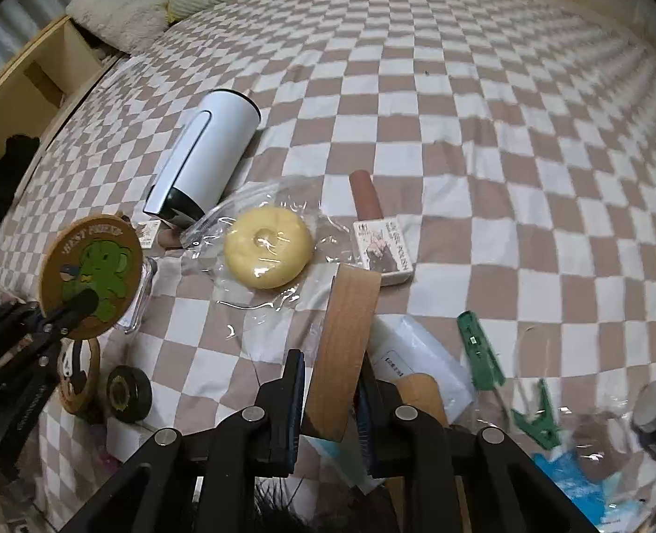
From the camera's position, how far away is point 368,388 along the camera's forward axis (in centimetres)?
8.9

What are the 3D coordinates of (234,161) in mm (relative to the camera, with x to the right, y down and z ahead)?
(-83, -96, 239)

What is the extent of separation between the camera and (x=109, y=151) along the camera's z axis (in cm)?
34.0

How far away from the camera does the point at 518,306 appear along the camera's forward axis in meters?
0.162

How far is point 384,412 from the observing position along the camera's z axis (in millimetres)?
77

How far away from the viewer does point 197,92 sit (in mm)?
340

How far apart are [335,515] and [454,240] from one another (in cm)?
20.0

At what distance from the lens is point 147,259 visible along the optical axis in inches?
9.08

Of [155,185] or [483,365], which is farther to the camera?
[155,185]

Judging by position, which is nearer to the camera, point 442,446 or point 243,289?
point 442,446

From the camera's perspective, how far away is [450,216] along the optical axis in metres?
0.194

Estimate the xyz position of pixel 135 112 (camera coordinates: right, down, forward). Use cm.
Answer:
(-32.9, -27.4, 36.4)

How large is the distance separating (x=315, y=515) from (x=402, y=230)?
0.202 meters

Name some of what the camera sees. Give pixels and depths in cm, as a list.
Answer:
- flat tan wooden block [349,343]: 9.8 cm
- checkered bed cover [488,151]: 20.9 cm

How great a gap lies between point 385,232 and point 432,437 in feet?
0.436

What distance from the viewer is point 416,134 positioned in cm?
22.6

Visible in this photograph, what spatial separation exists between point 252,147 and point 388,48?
227 mm

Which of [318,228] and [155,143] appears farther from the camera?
[155,143]
